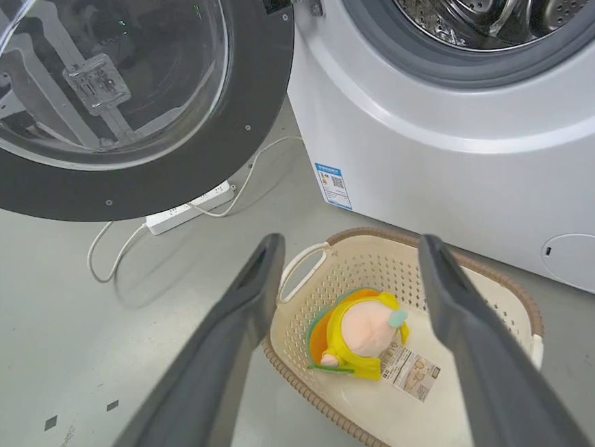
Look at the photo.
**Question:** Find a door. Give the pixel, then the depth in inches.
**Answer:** (110, 192), 18.9 inches

